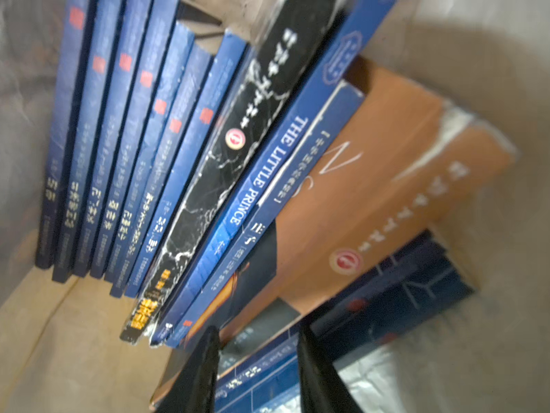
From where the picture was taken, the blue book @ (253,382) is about 111 mm away.
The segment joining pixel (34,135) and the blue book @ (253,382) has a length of 182 mm.
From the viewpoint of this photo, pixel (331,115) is 77 mm away.
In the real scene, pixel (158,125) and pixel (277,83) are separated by 61 mm, point to point.
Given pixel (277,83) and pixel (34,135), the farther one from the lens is pixel (34,135).
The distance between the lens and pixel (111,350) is 170 mm.
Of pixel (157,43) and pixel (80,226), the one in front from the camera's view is pixel (157,43).
